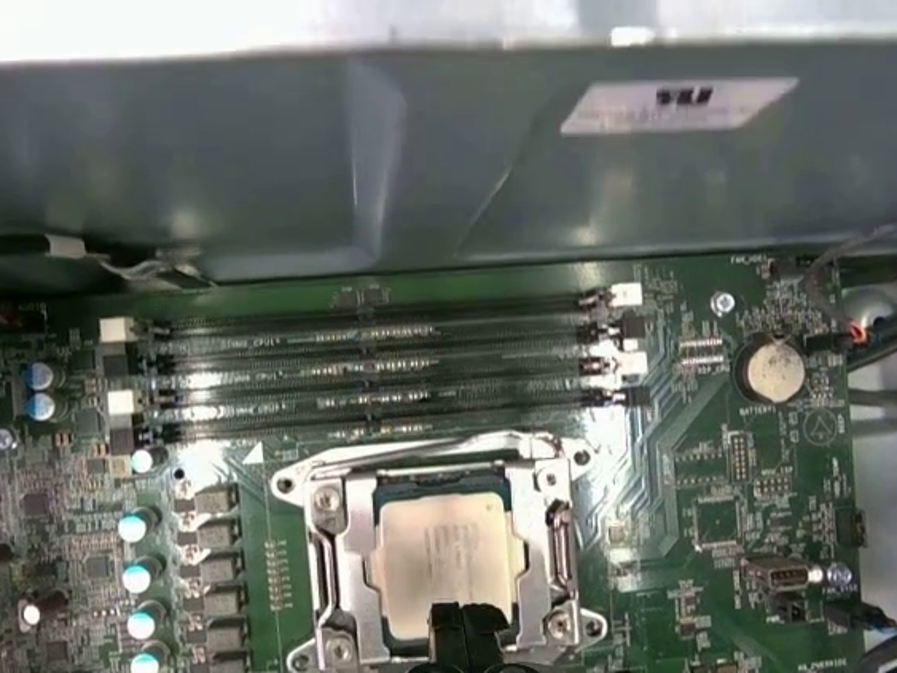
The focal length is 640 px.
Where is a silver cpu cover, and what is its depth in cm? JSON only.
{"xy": [485, 535], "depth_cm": 19.3}
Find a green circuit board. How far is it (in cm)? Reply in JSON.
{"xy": [716, 477], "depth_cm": 20.9}
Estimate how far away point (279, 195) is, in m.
0.127
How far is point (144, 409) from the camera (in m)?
0.177
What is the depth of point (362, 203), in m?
0.134
